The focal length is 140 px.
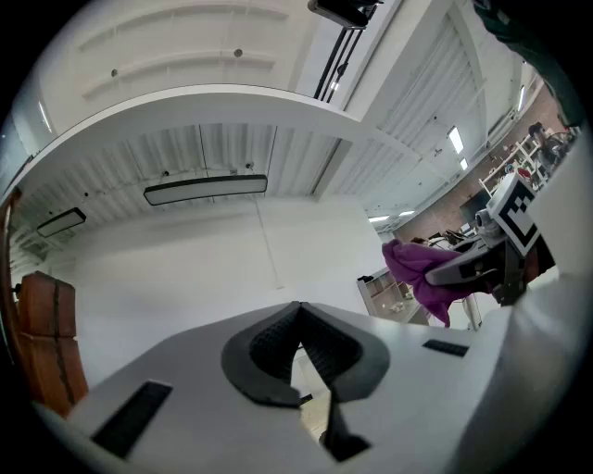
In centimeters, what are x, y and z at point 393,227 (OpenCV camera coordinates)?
(379.7, -31.8, 487.6)

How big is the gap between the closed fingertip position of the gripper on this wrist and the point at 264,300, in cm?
133.7

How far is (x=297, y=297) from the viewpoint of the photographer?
4.499 ft

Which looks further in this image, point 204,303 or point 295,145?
point 295,145

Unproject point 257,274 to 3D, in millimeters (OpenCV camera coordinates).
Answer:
(-407, 403, 1374)

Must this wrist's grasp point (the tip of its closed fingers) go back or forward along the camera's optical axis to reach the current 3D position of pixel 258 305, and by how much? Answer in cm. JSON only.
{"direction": "forward", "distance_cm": 111.7}

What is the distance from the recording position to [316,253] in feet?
5.556

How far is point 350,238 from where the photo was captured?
1.980m

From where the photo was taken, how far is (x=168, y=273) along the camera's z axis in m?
1.083

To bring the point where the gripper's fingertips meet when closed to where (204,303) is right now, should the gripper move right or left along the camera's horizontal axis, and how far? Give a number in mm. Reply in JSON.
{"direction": "left", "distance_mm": 869}

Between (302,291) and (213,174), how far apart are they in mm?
1567

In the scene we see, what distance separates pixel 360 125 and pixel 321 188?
1.022 m

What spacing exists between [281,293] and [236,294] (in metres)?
0.437

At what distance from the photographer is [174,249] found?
1.212 metres

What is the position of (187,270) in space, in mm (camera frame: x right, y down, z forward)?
(-1091, 356, 1168)

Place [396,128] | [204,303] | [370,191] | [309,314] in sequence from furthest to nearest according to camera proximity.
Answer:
[370,191] > [396,128] > [204,303] > [309,314]

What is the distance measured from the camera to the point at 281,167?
158.1 cm

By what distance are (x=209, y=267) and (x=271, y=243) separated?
0.705 metres

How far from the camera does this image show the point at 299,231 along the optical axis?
1776 millimetres

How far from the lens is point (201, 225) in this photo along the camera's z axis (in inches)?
56.52

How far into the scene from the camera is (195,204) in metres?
1.514

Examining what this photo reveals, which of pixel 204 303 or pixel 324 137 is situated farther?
pixel 324 137

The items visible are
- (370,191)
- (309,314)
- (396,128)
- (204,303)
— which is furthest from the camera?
(370,191)

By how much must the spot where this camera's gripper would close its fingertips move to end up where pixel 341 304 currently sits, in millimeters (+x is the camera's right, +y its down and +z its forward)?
(497, 731, 1346)

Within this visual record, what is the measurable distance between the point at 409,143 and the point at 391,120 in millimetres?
694

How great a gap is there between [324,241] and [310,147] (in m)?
1.170
